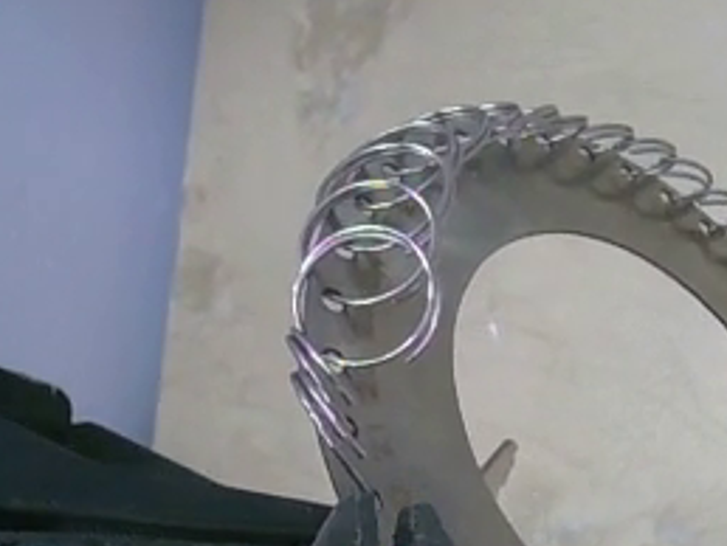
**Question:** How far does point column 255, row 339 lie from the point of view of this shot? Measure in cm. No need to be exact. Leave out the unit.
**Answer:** 68

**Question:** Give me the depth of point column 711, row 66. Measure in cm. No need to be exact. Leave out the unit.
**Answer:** 46

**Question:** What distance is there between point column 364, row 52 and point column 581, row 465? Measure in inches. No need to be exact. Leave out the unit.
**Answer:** 11

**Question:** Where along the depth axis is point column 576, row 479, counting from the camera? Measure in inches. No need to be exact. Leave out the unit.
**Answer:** 19

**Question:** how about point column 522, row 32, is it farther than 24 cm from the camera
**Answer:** Yep.

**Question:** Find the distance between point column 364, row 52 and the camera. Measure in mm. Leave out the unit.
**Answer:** 629

